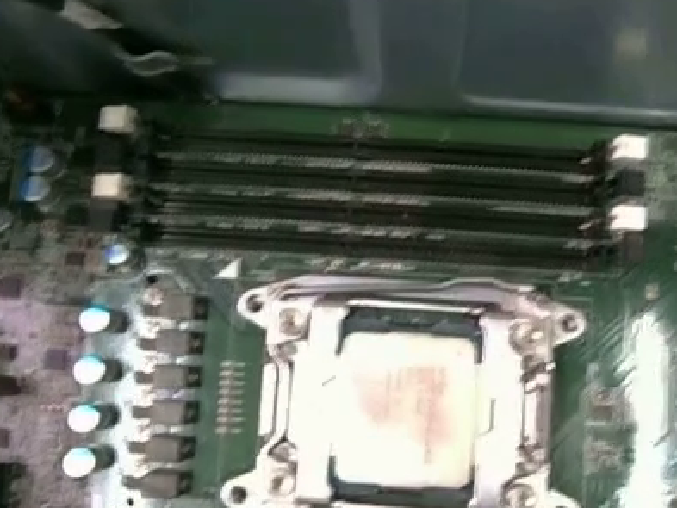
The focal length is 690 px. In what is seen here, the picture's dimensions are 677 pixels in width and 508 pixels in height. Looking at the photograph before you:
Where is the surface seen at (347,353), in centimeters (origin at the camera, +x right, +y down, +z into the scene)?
(0.3, 2.9, 19.6)

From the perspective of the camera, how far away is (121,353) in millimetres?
208

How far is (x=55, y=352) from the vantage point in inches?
8.25

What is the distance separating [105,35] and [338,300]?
0.09 m

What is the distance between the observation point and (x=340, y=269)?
0.21 meters

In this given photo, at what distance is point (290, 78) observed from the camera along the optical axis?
0.21m

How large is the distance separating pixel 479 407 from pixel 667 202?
86 mm

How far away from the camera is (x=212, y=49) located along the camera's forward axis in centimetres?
19.9

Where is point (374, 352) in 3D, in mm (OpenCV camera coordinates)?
(11, 28, 195)

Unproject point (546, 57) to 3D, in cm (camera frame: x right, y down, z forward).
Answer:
(5.5, -5.1, 18.0)

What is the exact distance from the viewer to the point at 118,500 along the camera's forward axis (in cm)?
20.0

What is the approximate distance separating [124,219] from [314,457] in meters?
0.09

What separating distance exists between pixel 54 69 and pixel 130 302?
71 mm

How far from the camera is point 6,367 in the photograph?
0.21m

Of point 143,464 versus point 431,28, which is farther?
point 143,464

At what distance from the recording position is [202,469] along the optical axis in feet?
0.65

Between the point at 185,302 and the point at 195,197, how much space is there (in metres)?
0.03

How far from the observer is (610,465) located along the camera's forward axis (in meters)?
0.19

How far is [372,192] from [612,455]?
106mm

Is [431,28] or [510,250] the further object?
[510,250]
